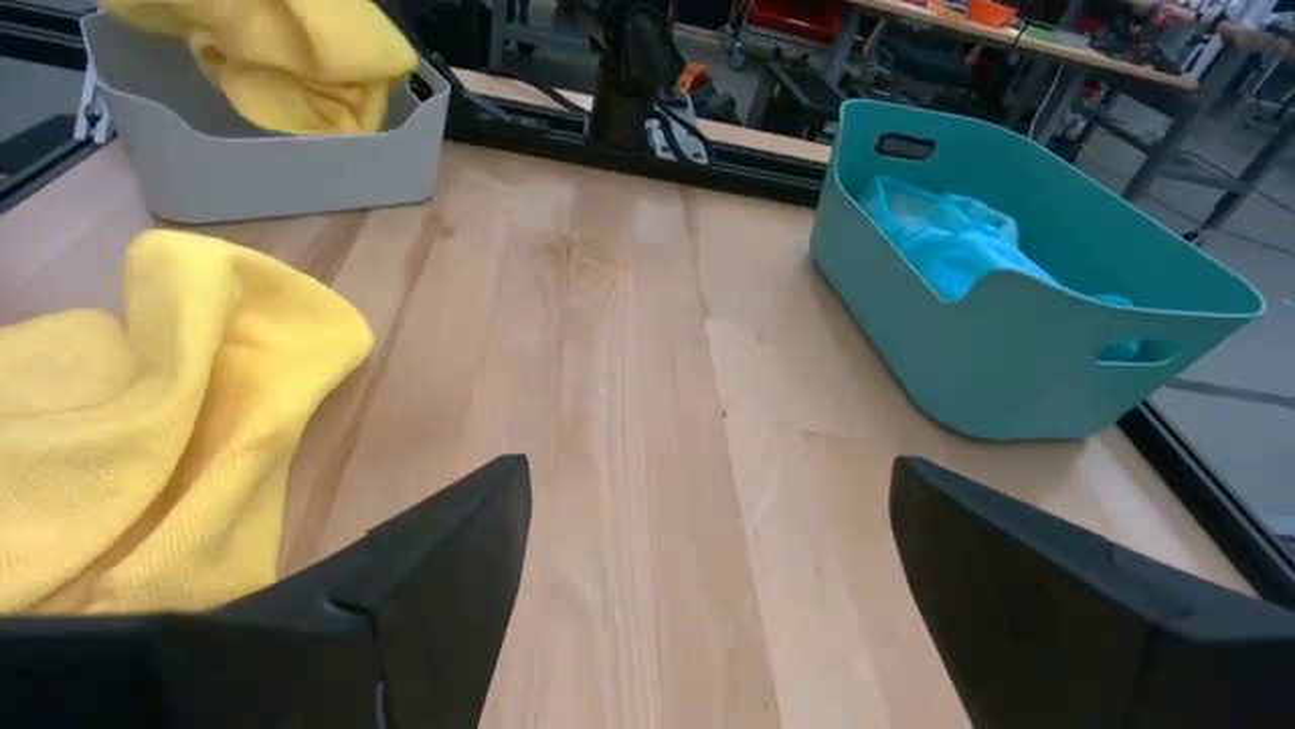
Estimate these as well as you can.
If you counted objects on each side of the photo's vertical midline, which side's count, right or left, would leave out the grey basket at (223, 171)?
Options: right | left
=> right
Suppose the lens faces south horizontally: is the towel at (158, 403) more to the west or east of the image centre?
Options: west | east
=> east
